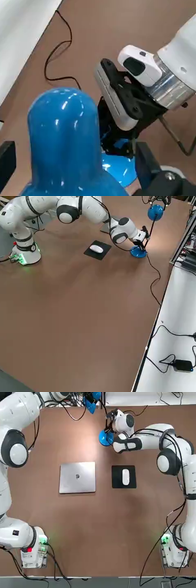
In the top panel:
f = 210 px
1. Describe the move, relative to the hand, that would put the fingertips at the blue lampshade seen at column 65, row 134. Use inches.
left: 0.2 inches, up: 0.7 inches and back: 0.8 inches
